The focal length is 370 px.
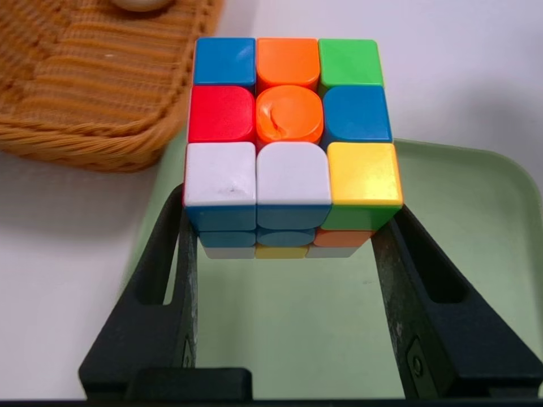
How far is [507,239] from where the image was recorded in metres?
0.258

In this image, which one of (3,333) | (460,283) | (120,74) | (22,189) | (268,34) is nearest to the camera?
(460,283)

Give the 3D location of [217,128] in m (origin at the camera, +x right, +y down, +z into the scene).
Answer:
(-0.016, -0.022, 0.106)

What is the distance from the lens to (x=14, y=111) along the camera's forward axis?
0.281 metres

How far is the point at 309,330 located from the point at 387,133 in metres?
0.154

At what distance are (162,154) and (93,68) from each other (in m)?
0.113

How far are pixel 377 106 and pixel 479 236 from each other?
0.192 metres

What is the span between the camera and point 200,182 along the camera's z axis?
0.100m

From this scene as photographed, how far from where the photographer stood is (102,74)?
303 mm

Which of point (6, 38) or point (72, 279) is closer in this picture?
point (72, 279)

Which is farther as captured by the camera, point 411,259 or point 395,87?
point 395,87

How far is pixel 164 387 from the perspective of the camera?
6.5 cm

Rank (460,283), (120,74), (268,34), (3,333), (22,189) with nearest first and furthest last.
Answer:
(460,283), (3,333), (22,189), (120,74), (268,34)

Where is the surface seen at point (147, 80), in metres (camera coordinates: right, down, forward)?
(-0.105, -0.104, 0.303)

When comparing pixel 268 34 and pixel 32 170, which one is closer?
pixel 32 170

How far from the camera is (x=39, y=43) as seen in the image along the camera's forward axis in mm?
303

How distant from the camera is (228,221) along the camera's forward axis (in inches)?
4.31

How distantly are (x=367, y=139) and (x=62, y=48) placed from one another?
32.0 centimetres

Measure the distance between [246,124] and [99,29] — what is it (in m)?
0.300

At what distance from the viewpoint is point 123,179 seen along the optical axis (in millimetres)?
269

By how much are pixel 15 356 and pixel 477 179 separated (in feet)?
1.108

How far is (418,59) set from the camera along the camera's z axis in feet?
1.095

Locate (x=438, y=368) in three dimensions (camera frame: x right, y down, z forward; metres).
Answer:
(0.036, 0.036, 0.080)
